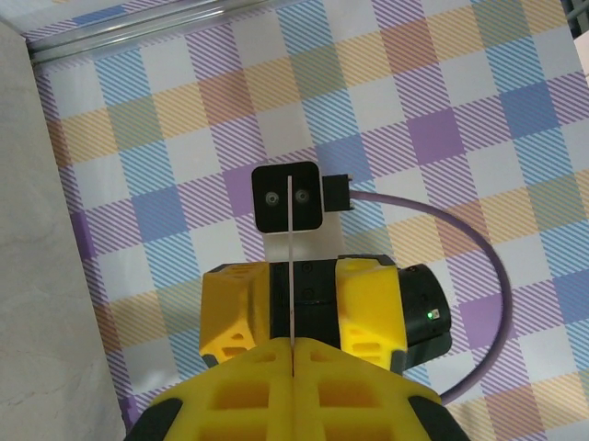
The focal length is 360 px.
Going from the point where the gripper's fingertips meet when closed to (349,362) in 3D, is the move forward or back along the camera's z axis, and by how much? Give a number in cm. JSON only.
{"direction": "back", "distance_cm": 1.8}

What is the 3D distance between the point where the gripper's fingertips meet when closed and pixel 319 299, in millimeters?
107

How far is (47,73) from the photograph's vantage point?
2.194ft

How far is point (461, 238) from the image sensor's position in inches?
26.54

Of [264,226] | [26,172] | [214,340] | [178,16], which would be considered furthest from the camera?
[178,16]

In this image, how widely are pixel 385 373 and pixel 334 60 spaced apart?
2.283 feet

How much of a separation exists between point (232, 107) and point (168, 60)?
149 millimetres

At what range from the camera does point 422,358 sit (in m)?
0.274

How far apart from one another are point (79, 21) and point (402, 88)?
0.589 meters

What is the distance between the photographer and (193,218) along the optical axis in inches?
26.35

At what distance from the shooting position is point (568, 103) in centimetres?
68.1

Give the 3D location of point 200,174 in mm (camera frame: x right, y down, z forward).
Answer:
(-165, -89, 671)

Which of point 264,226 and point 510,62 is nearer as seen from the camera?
point 264,226

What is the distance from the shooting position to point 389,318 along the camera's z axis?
136 millimetres

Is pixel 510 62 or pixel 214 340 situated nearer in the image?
pixel 214 340

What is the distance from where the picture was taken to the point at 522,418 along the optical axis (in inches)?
26.75

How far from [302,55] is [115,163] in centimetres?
40.4

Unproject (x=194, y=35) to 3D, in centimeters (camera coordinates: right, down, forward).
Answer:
(-17.8, -35.1, 67.4)

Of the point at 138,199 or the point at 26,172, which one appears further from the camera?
the point at 138,199

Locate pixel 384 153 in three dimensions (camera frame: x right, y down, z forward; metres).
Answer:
(0.178, -0.127, 0.676)

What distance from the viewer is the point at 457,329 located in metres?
0.673

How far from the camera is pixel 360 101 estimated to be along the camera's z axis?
67.7cm

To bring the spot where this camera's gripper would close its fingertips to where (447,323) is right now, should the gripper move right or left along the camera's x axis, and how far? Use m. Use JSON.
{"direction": "right", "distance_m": 0.115}

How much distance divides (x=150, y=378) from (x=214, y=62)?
60.1 centimetres

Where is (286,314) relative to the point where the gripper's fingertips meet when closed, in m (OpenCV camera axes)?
(-0.002, 0.016, 0.105)

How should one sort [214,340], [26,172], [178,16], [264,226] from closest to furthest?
[214,340], [264,226], [26,172], [178,16]

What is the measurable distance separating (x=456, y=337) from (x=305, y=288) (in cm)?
59.0
